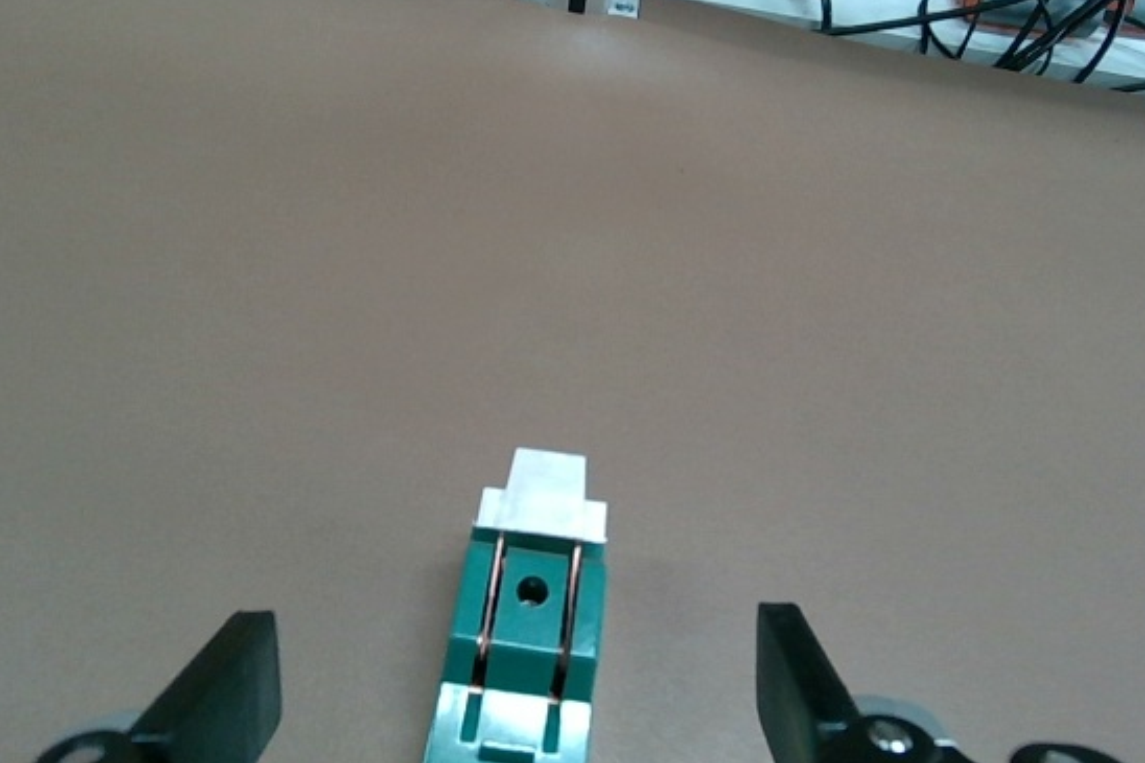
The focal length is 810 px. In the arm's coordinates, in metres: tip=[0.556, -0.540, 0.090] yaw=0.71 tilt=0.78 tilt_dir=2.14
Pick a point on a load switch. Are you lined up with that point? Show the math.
Load switch: pixel (521, 646)
Going straight down, the gripper lands at: (503, 708)
Gap right in the picture ≈ 0.003 m
Gap up in the picture ≈ 0.012 m
Picture right, in the arm's axes = (cos(yaw), sin(yaw)) = (cos(0.71), sin(0.71)) = (0.758, 0.652)
Picture up, in the arm's axes = (-sin(yaw), cos(yaw)) = (-0.652, 0.758)
Move = gap right × picture right + gap up × picture up = 0.003 × (0.758, 0.652) + 0.012 × (-0.652, 0.758) = (-0.006, 0.011) m
New position = tip + move = (0.556, -0.540) + (-0.006, 0.011) = (0.550, -0.529) m
Length of the move = √((-0.006)² + 0.011²) = 0.013 m
Lined up (within 0.02 m)? 0.013 < 0.02, so yes
